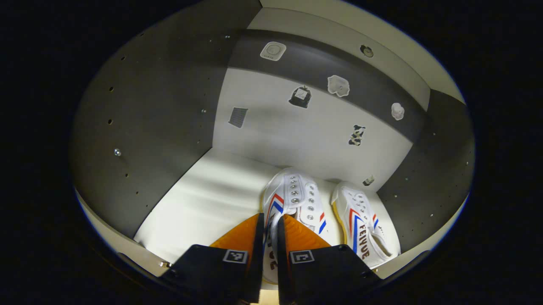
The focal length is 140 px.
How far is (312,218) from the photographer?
14.2 cm

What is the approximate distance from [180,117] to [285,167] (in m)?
0.24

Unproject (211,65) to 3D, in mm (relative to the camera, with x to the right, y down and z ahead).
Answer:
(-94, -162, 156)

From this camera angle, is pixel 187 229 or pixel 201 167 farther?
pixel 201 167

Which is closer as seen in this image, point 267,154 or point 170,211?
point 170,211

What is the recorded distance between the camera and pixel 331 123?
243mm

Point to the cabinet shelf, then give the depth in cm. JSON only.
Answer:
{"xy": [203, 199], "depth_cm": 17.9}

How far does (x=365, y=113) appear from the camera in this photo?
8.50 inches

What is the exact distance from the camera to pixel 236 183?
0.23 meters

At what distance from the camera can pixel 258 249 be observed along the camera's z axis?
7.0cm

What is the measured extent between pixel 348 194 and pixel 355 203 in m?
0.03

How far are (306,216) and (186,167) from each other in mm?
217

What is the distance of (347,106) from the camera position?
218 mm

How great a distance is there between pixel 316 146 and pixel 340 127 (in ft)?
0.23

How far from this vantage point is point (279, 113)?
0.25 metres

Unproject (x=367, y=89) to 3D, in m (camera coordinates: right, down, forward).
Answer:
(0.192, -0.146, 0.187)

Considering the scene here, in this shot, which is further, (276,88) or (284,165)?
(284,165)

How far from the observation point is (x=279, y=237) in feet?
0.30
